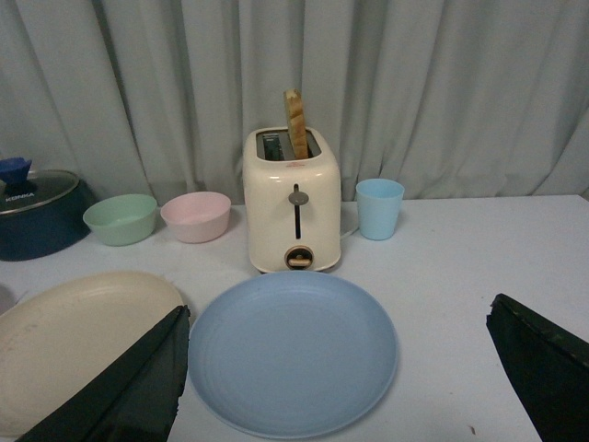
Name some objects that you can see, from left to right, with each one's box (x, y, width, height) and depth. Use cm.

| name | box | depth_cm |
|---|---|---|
| gray curtain | [0, 0, 589, 204] | 61.2 |
| beige plate | [0, 272, 183, 164] | 43.2 |
| dark blue pot | [0, 170, 96, 92] | 56.8 |
| green bowl | [83, 194, 74, 52] | 68.8 |
| pink bowl | [161, 192, 70, 51] | 68.7 |
| blue plate | [189, 272, 209, 166] | 40.8 |
| cream toaster | [243, 127, 98, 146] | 46.5 |
| bread slice | [283, 88, 25, 71] | 49.1 |
| light blue cup | [356, 179, 49, 61] | 56.7 |

